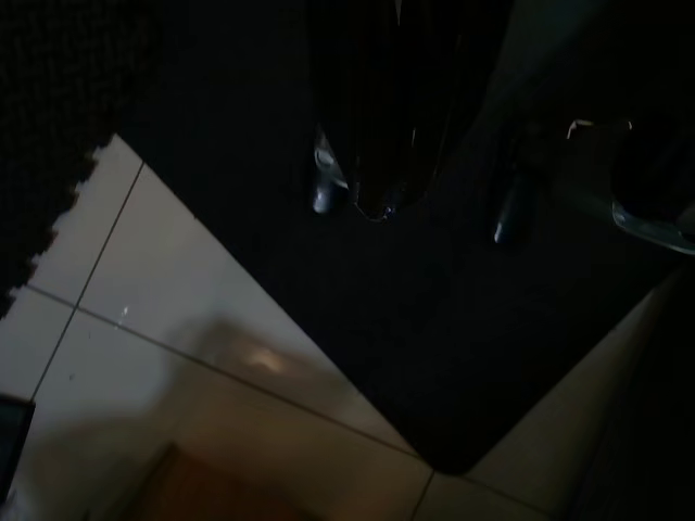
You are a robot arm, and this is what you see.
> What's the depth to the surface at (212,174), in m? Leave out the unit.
0.583
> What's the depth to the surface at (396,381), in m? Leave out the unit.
0.624
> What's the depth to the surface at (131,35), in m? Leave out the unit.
0.516
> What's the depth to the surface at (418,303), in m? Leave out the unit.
0.616
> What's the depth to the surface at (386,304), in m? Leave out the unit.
0.614
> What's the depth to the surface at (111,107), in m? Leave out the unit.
0.540
